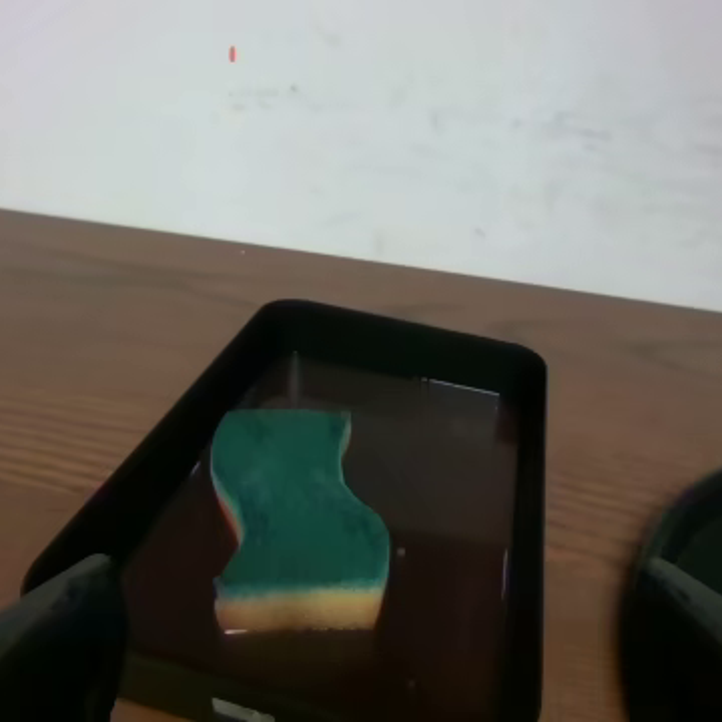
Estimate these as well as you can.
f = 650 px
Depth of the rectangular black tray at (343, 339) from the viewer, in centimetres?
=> It's about 44.6 cm away.
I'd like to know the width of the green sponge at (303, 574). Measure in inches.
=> 2.5 in, roughly.
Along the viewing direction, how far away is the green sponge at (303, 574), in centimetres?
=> Somewhere near 26.1 cm.
